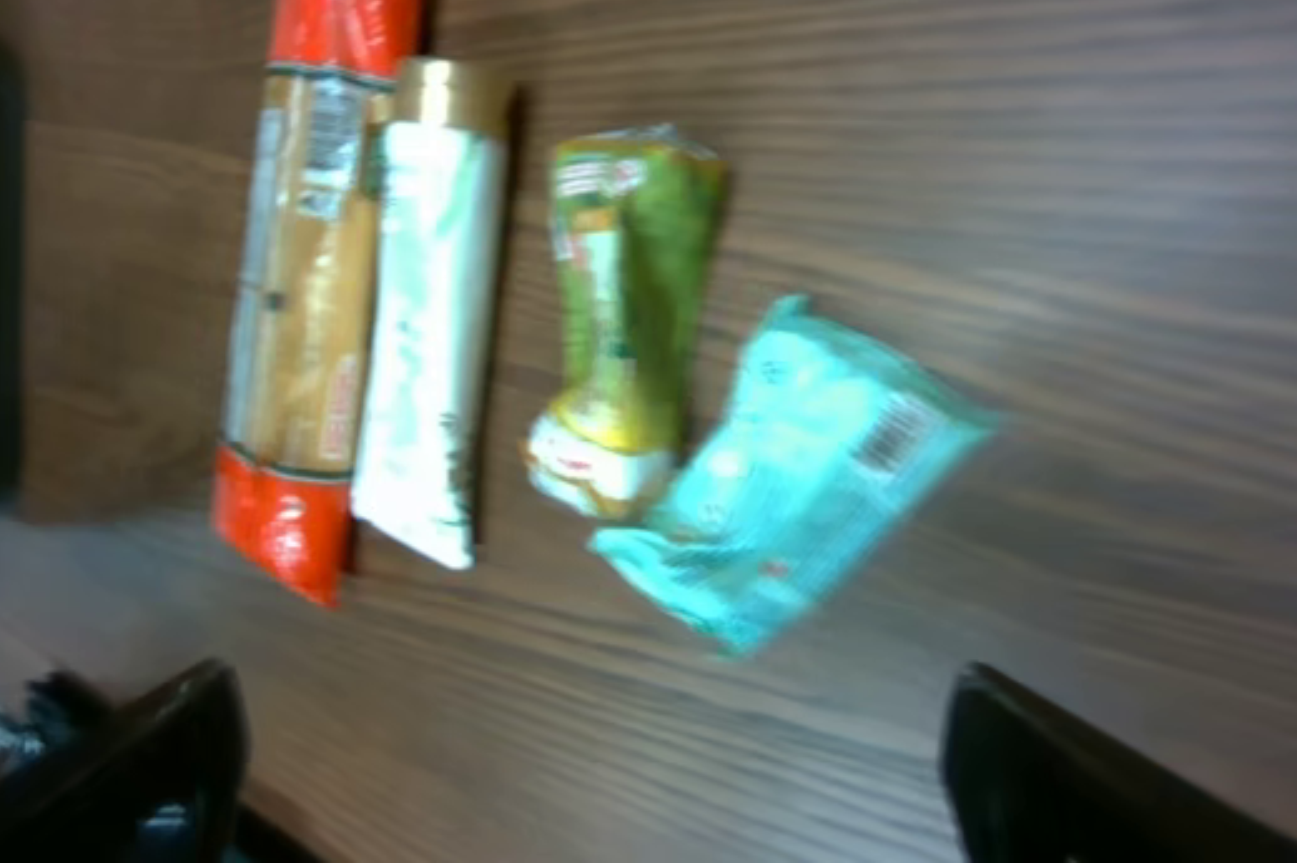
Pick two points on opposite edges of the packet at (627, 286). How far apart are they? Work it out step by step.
Physical span ≈ 13.7 cm
Opposite edges: (604, 518), (643, 128)
Apparent span = √((643 − 604)² + (518 − 128)²) = 392 px
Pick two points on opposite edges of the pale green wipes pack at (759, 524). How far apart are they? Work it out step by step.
Physical span ≈ 11.7 cm
Opposite edges: (685, 620), (894, 353)
Apparent span = √((894 − 685)² + (620 − 353)²) = 339 px
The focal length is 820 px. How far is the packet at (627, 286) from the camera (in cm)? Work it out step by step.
Distance = focal length × physical span / apparent span = 820 × 13.7 / 392 = 28.7 cm
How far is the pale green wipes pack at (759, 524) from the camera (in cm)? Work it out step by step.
Distance = focal length × physical span / apparent span = 820 × 11.7 / 339 = 28.3 cm
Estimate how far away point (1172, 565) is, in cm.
25.0
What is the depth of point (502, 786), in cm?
38.1
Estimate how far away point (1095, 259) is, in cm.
25.4
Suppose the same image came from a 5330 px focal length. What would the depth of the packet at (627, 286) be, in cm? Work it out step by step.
Distance = focal length × physical span / apparent span = 5330 × 13.7 / 392 = 186.3 cm
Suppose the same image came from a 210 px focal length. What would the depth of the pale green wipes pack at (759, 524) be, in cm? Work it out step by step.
Distance = focal length × physical span / apparent span = 210 × 11.7 / 339 = 7.2 cm
